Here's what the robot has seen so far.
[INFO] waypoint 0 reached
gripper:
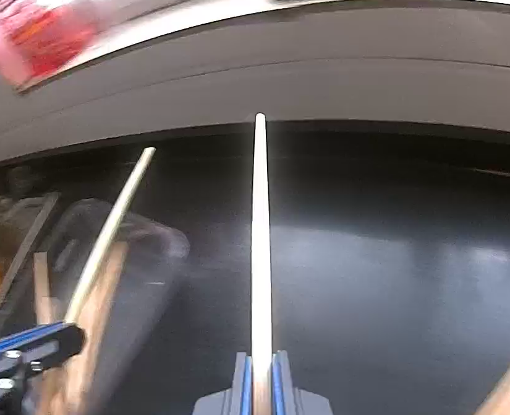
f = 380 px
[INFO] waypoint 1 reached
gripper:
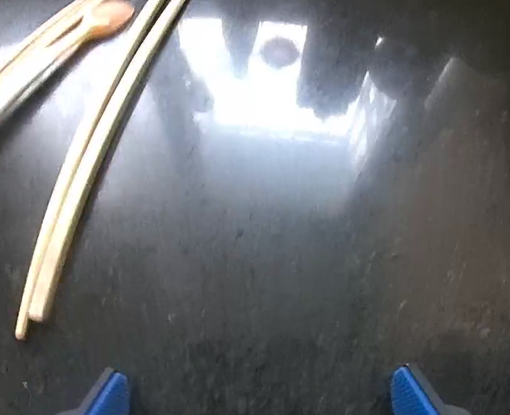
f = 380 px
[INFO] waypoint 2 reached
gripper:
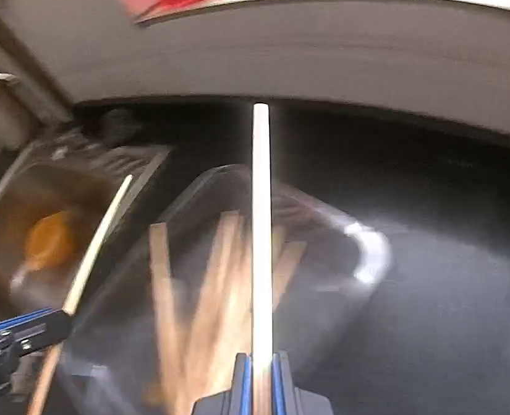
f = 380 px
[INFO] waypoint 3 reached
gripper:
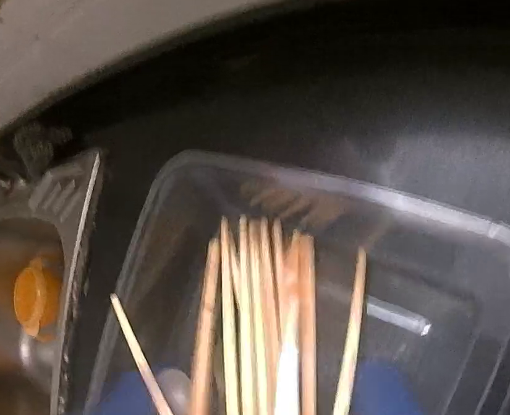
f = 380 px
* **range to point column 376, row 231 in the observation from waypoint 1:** 0.13 m
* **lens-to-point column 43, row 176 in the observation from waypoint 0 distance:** 0.63 m
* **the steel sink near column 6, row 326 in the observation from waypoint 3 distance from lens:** 0.59 m
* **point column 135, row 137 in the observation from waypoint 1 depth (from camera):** 0.15 m
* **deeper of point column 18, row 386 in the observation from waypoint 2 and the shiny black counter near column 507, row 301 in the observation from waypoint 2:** point column 18, row 386 in the observation from waypoint 2
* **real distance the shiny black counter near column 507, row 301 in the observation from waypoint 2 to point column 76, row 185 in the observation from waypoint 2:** 0.68 m
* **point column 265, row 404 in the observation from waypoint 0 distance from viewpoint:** 0.11 m
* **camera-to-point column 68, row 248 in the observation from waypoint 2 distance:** 0.71 m
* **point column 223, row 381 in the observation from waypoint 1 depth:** 0.11 m
